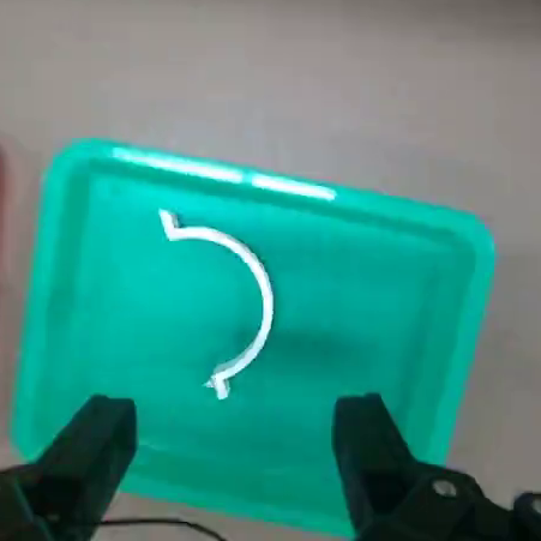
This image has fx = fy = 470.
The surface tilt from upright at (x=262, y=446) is 90 degrees.
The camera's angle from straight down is 9 degrees.
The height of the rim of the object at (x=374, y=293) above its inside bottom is 25mm.
